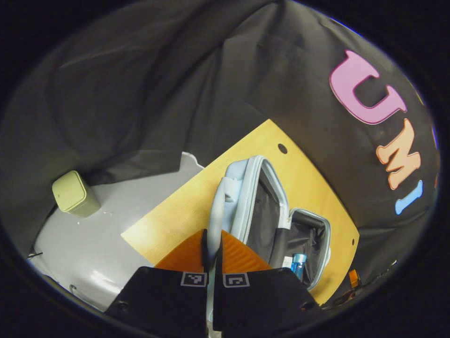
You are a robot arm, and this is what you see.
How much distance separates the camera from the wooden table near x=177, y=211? 28 cm
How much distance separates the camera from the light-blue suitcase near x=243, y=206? 18 cm
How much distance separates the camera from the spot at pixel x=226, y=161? 42 cm
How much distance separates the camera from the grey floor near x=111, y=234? 64 cm
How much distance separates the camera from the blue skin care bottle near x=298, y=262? 33 cm
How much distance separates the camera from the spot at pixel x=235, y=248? 10 cm
